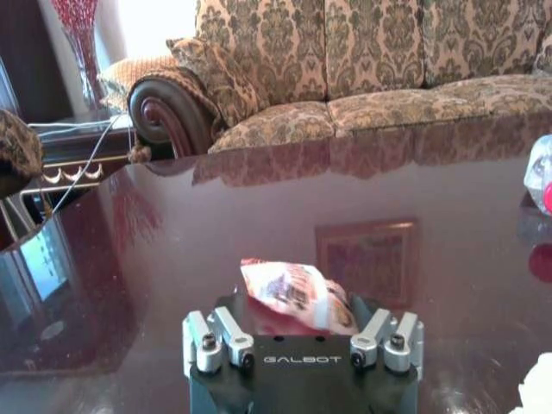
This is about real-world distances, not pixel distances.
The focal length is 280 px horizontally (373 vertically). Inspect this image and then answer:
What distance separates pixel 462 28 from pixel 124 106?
1850 mm

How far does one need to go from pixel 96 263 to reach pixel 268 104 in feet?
4.41

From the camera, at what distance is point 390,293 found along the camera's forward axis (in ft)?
0.91

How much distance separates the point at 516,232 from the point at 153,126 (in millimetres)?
1231

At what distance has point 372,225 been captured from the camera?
0.38m

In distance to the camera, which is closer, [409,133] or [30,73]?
[409,133]

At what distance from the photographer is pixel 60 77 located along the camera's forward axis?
204.9cm

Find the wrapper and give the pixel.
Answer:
[289, 290]

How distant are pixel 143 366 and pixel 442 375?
0.799 feet

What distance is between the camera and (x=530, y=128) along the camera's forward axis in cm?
61.8

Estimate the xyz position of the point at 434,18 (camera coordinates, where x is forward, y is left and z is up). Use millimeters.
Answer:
(1492, -830, 781)

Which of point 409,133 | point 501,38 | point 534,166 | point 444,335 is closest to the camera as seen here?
point 444,335

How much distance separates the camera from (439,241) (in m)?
0.33

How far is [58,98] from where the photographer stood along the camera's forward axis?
2.02 metres

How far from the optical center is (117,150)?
132.5 centimetres

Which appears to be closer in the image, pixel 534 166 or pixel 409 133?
pixel 534 166

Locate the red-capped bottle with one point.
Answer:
(542,177)

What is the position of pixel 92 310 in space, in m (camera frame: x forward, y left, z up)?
(0.315, 0.211, -0.083)

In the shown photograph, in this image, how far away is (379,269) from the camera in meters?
0.31
